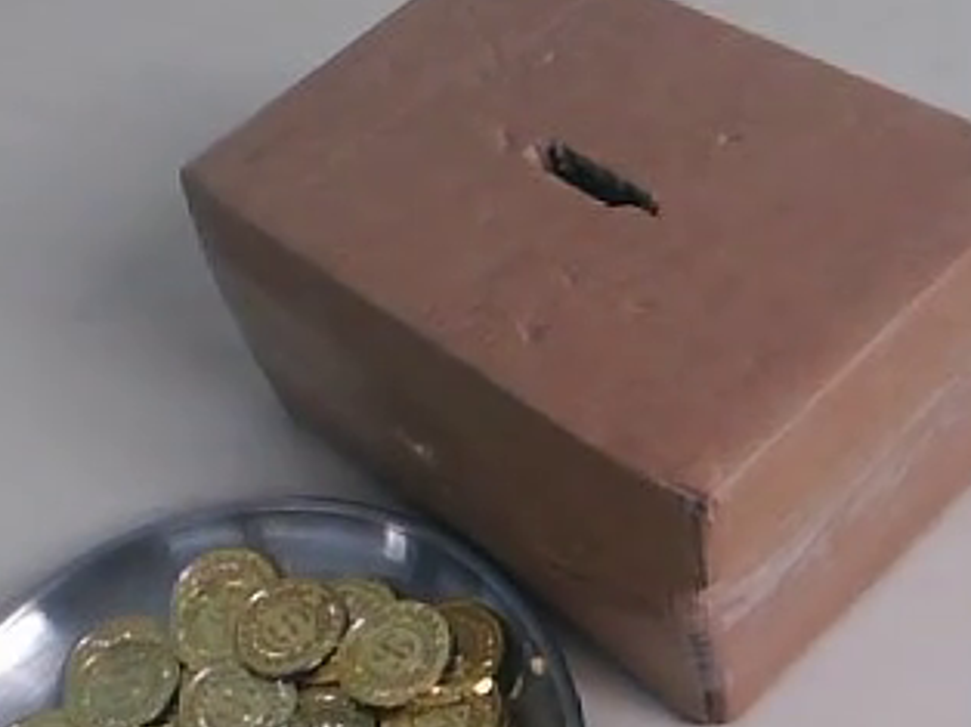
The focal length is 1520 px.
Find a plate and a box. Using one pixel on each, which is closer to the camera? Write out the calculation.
Plate: pixel (4, 679), depth: about 45.4 cm
Box: pixel (663, 301), depth: about 35.8 cm
Depths: 35.8 < 45.4
Answer: box
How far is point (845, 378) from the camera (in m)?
0.337
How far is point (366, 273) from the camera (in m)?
0.387
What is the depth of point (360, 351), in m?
0.408
